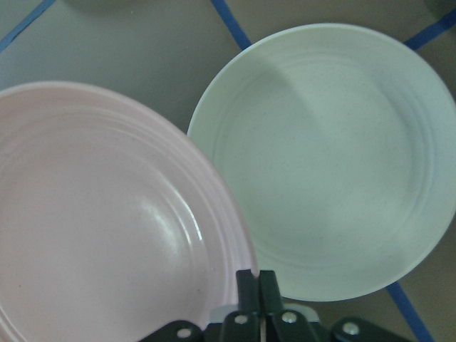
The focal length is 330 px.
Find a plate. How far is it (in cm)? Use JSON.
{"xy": [325, 126], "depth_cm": 26.1}
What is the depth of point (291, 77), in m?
0.26
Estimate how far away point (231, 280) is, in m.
0.17
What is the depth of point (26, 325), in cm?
19.2
